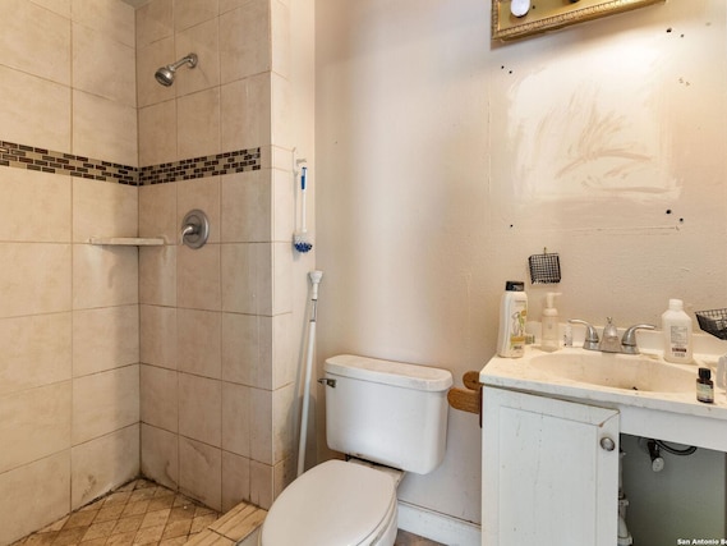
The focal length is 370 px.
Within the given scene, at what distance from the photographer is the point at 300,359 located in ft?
5.21

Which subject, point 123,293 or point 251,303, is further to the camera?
point 123,293

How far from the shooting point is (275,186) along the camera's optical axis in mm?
1430

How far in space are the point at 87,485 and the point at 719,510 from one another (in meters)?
2.32

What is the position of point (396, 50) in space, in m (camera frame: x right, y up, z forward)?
(0.13, 0.89, 1.47)

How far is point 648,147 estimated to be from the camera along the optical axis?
1083 mm

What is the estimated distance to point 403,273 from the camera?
4.81 feet

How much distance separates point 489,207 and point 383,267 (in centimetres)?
47

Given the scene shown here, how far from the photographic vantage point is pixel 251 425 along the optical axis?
149 cm

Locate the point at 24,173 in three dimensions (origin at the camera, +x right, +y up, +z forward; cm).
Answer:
(-127, 38, 145)

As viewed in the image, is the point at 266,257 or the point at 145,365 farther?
the point at 145,365

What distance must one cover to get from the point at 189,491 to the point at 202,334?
28.0 inches

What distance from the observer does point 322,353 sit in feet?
5.41

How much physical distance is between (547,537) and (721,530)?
0.60 meters

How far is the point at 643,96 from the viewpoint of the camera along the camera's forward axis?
1086 millimetres

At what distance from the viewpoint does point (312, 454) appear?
1662mm

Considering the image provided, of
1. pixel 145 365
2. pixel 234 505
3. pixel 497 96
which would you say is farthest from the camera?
pixel 145 365

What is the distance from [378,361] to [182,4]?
174 centimetres

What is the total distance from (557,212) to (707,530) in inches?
40.6

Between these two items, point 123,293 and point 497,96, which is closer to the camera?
point 497,96

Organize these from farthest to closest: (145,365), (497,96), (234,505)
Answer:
(145,365)
(234,505)
(497,96)

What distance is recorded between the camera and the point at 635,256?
1.11 m

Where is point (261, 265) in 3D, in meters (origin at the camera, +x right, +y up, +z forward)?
(-0.39, 0.03, 1.45)
